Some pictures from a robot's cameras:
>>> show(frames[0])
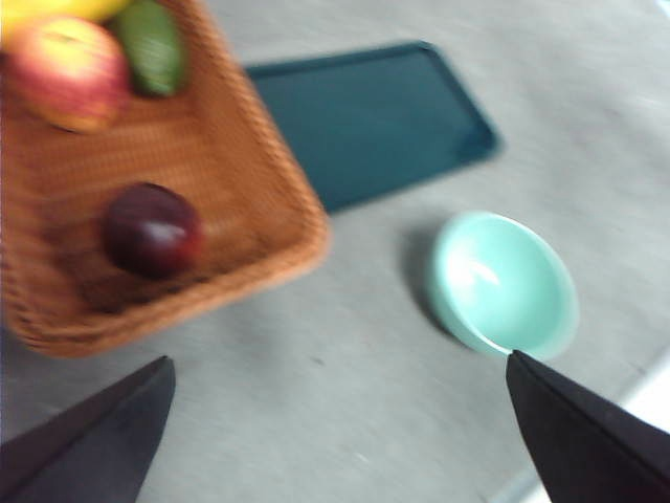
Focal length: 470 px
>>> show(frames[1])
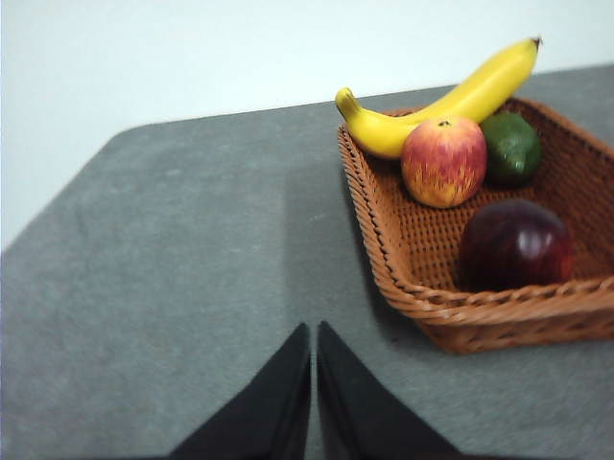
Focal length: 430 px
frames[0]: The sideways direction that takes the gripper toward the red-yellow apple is left.
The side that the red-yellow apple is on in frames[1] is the right.
